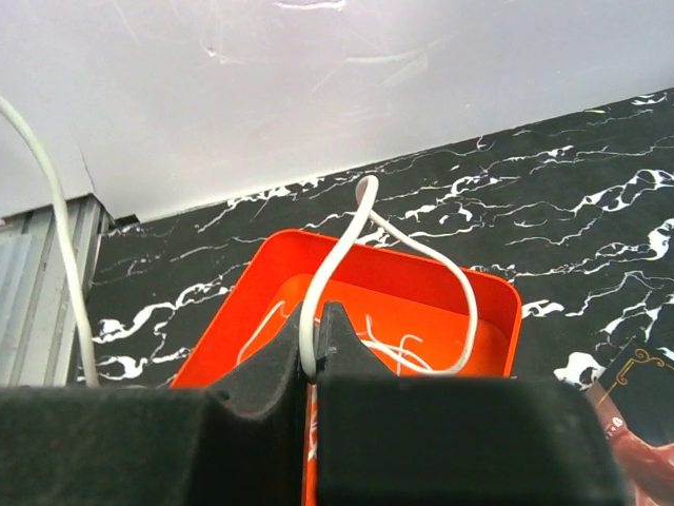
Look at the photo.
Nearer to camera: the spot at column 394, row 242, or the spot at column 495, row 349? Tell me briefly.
Looks like the spot at column 495, row 349.
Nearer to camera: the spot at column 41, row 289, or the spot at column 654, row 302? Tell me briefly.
Looks like the spot at column 654, row 302.
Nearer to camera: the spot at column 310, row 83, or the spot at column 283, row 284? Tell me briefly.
Looks like the spot at column 283, row 284.
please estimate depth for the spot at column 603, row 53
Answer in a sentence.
It's roughly 0.472 meters from the lens.
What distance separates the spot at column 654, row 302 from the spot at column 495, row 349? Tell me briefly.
Straight line: 0.125 meters.
